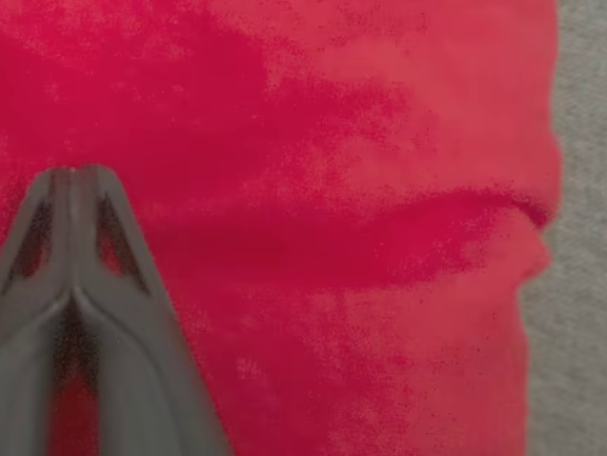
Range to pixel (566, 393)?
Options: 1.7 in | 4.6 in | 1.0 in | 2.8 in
4.6 in
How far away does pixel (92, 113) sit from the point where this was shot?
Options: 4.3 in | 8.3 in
4.3 in
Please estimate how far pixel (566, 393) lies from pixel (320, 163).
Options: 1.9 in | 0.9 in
1.9 in
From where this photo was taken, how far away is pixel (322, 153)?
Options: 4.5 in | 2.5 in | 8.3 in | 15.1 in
4.5 in
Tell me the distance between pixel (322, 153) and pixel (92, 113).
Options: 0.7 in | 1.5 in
1.5 in
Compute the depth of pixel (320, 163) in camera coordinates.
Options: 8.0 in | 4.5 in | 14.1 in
4.5 in
